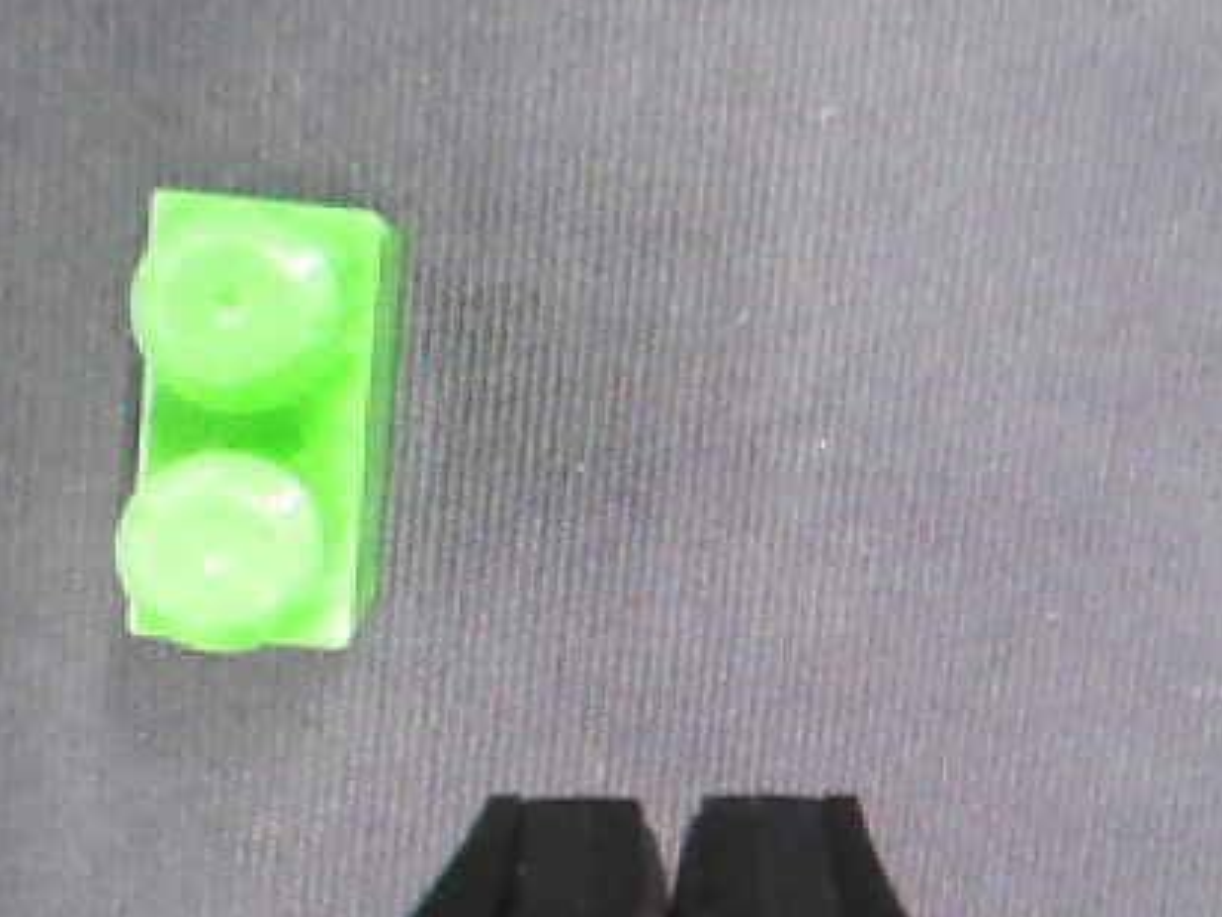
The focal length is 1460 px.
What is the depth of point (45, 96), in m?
0.23
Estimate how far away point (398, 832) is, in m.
0.25
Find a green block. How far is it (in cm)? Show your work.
Position in the image: (268, 327)
Endpoints: (245, 648), (272, 204)
Span in pixels = √((272 − 245)² + (648 − 204)²) = 445 px
True span ≈ 6.0 cm
Distance = focal length × true span / span in pixels = 1460 × 6.0 / 445 = 19.7 cm
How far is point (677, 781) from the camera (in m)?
0.25
